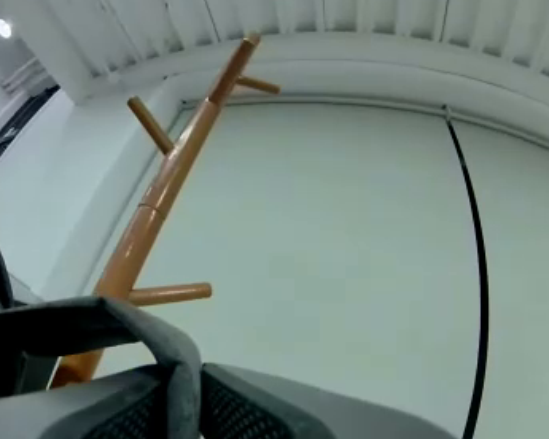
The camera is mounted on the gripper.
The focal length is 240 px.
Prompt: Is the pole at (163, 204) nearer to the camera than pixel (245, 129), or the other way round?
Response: the pole at (163, 204)

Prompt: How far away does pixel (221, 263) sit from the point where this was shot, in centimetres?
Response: 95.8 centimetres

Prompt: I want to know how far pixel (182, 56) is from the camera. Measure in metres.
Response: 1.542 metres

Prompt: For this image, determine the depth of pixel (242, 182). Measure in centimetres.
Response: 118.6 centimetres

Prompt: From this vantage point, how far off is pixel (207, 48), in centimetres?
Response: 152.7 centimetres

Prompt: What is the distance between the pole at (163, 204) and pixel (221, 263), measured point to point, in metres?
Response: 0.773 metres

